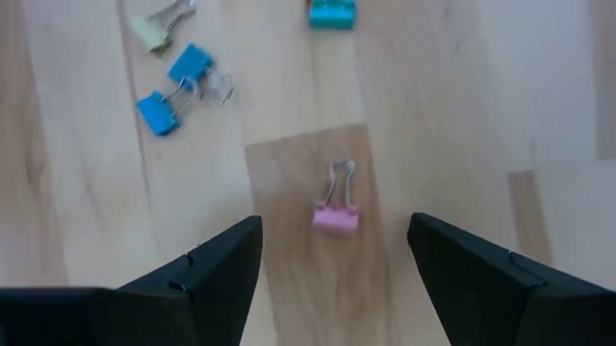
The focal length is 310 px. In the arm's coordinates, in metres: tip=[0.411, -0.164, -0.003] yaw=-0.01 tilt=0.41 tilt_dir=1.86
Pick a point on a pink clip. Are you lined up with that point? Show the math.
Pink clip: pixel (336, 215)
Where the gripper would land: (338, 229)
Gap right in the picture ≈ -0.001 m
Gap up in the picture ≈ 0.005 m
Picture right, in the arm's axes = (cos(yaw), sin(yaw)) = (cos(-0.01), sin(-0.01)) = (1.000, -0.010)
Picture up, in the arm's axes = (-sin(yaw), cos(yaw)) = (0.010, 1.000)
Move = gap right * picture right + gap up * picture up = -0.001 * (1.000, -0.010) + 0.005 * (0.010, 1.000) = (-0.001, 0.005) m
Goal = tip + move = (0.411, -0.164) + (-0.001, 0.005) = (0.410, -0.159) m
Distance to move = sqrt((-0.001)^2 + 0.005^2) = 0.005 m
Lined up (within 0.02 m)? 0.005 < 0.02, so yes
